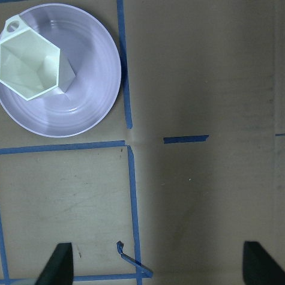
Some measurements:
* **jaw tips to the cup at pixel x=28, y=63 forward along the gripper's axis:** 27.0 cm.
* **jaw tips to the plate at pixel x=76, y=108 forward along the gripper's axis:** 30.1 cm.
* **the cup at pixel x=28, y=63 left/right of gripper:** Left.
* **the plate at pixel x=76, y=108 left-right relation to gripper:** Left.
